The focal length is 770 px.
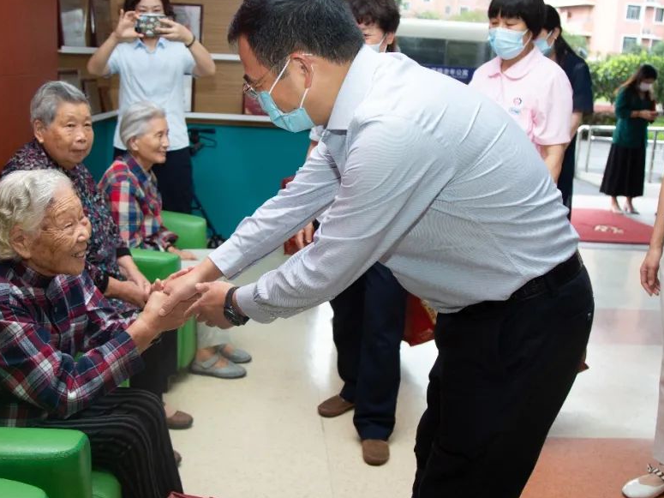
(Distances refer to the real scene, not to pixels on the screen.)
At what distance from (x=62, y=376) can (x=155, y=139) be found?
162cm

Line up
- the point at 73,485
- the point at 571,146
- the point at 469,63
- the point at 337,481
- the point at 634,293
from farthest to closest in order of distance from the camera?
the point at 469,63, the point at 634,293, the point at 571,146, the point at 337,481, the point at 73,485

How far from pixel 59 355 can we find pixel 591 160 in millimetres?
9745

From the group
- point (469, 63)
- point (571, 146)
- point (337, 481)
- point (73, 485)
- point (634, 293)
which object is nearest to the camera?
point (73, 485)

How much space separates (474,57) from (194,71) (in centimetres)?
253

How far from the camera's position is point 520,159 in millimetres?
1439

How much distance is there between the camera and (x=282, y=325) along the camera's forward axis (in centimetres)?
400

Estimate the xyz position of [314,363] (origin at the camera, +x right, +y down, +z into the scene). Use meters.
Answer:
(-0.08, 0.52, 3.55)

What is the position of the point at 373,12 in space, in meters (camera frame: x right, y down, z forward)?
(0.15, -0.87, 2.83)

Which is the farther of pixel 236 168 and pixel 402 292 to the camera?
pixel 236 168

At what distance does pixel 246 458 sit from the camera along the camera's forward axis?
8.71ft

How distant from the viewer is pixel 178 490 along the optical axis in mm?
2080

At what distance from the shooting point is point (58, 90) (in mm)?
2660

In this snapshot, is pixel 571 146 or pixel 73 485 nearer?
pixel 73 485

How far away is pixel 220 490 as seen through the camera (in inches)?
96.1

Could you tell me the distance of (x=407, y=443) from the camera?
282cm

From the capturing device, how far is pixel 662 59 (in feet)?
31.0

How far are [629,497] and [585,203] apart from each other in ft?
18.9

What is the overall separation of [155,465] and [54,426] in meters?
0.28

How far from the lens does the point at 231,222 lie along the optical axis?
5731mm

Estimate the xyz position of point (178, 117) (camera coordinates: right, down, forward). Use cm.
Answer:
(-88, -75, 440)

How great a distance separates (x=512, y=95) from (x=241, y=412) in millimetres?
1566
